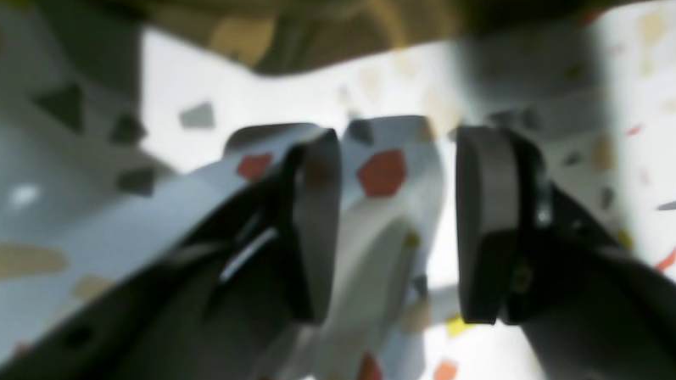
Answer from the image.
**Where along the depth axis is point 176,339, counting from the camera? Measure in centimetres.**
I'd estimate 6.9 cm.

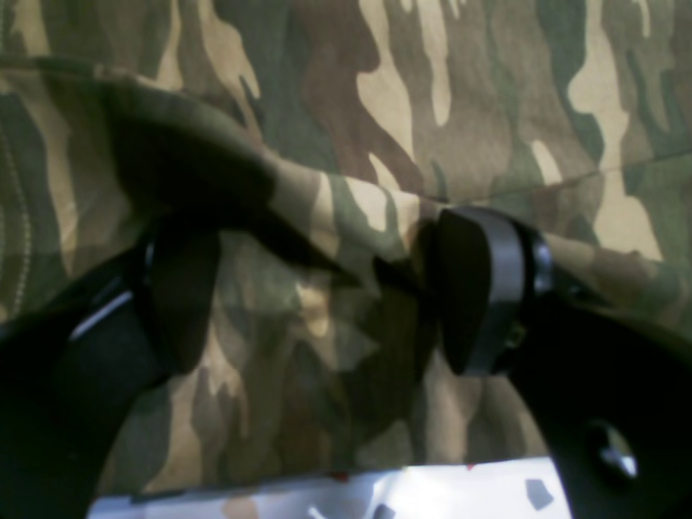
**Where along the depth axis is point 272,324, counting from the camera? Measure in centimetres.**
I'd estimate 10.0 cm.

